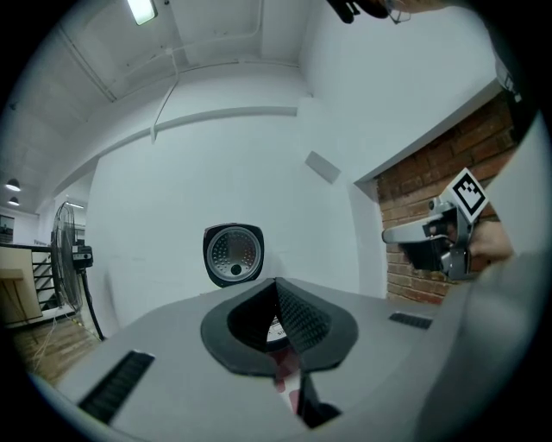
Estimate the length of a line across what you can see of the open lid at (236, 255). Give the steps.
Real size ≈ 25.7 cm
Opposite edges: (203, 255), (263, 255)
Size in pixels = 263 - 203 = 60 px
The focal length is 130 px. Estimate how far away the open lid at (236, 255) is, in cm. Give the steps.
Depth = focal length × real size / size in pixels = 130 × 25.7 / 60 = 55.7 cm
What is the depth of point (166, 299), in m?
0.62
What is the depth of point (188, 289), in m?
0.65
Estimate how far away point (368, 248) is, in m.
0.62
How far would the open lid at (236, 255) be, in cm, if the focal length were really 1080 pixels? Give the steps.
Depth = focal length × real size / size in pixels = 1080 × 25.7 / 60 = 462.6 cm
